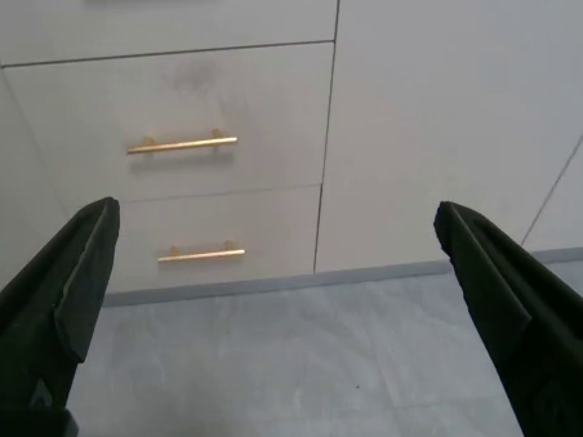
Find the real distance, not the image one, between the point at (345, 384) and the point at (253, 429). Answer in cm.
Approx. 18.4 cm
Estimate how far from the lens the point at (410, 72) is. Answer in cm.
Approx. 62.3 cm
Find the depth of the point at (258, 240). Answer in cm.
Approx. 79.9 cm
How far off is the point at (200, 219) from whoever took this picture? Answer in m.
Approx. 0.737 m
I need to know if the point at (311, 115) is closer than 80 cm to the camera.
Yes
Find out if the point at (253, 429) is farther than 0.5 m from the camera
Yes
